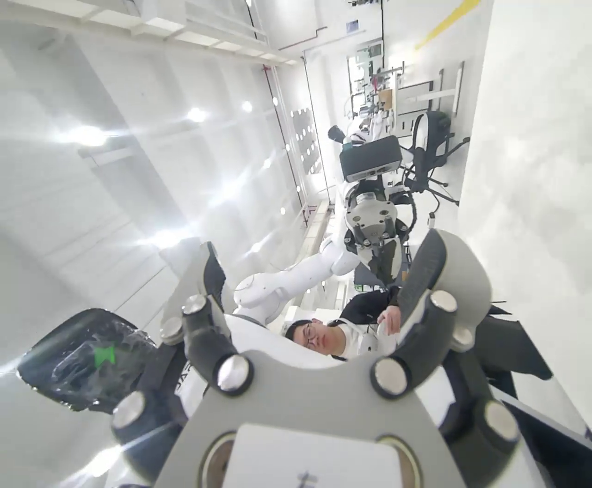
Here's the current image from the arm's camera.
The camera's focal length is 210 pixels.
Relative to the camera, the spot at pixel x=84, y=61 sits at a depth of 335.9 centimeters.
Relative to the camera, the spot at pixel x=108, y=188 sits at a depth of 375.3 centimeters.
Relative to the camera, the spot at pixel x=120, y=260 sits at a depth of 392.7 centimeters.
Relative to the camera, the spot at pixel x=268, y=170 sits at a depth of 666.3 centimeters.
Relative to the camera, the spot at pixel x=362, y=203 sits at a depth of 30.3 centimeters.
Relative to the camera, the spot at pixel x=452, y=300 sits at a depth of 7.2 centimeters.
